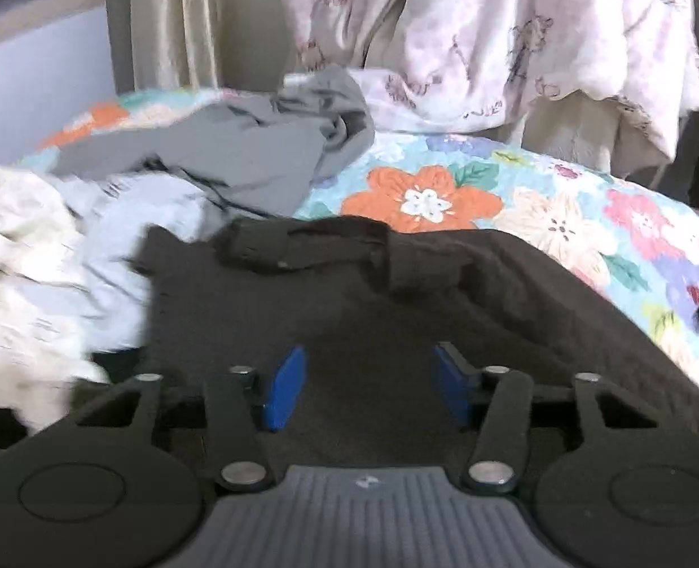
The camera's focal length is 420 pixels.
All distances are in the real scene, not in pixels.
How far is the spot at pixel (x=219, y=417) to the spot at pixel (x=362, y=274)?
28.2 cm
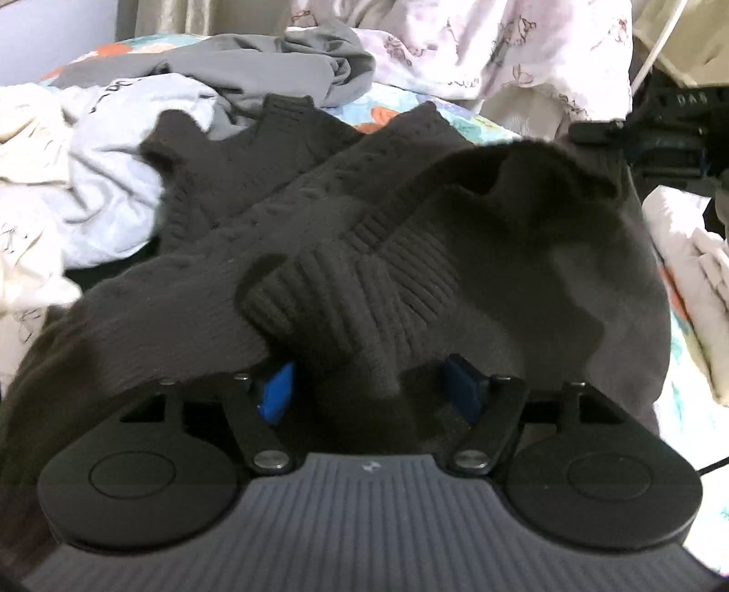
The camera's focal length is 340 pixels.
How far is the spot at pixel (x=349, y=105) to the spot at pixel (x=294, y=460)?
41.7 cm
